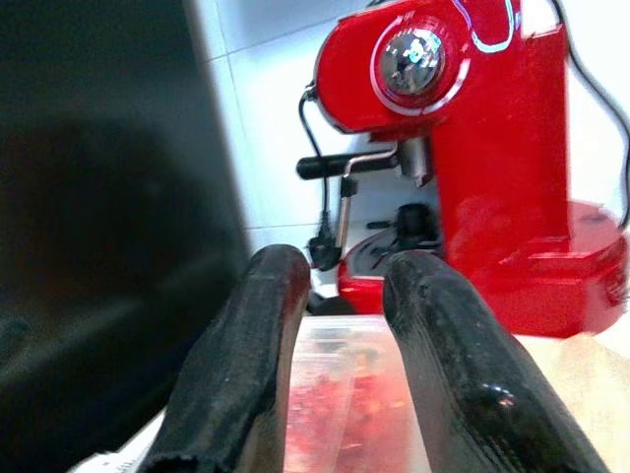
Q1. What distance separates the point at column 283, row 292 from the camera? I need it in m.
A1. 0.073 metres

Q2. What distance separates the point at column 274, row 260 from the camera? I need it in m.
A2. 0.087 metres

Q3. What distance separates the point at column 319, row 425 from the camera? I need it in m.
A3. 0.205 metres

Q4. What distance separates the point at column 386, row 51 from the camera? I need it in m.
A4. 0.313 metres

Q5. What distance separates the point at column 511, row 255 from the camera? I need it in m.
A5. 0.331 metres

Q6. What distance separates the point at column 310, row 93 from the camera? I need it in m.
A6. 0.377 metres

